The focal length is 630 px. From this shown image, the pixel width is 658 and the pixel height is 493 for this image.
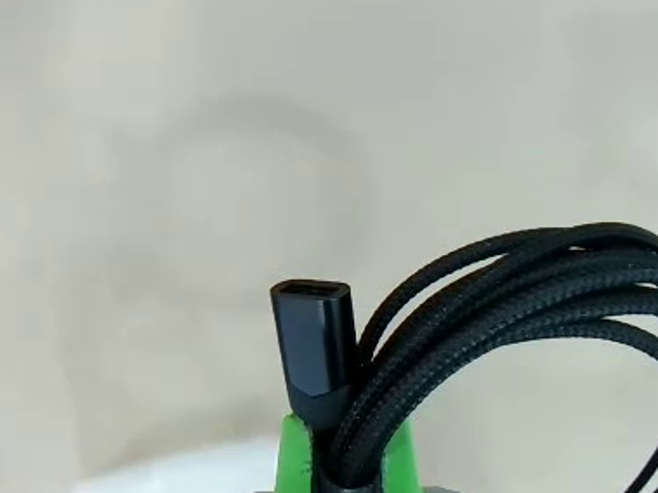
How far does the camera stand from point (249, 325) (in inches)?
14.14

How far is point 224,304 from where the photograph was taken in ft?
1.161

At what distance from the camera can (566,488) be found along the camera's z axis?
16.26 inches

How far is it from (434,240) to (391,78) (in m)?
0.091

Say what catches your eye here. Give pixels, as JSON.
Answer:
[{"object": "cable", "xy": [627, 337]}]

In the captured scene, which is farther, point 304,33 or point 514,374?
point 514,374

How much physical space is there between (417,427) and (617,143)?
0.213 metres

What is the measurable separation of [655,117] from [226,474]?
1.052 feet

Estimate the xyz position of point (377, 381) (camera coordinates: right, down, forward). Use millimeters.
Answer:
(10, 28, 128)

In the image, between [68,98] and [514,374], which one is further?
[514,374]

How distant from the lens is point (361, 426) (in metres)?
0.130

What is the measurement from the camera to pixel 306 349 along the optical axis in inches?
5.03

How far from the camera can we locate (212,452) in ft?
1.258

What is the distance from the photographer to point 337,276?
349mm

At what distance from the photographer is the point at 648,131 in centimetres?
32.0

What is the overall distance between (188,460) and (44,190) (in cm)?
18.9

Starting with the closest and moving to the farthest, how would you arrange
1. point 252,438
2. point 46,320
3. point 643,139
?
1. point 643,139
2. point 46,320
3. point 252,438

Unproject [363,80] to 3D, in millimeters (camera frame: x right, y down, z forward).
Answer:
(17, -84, 310)
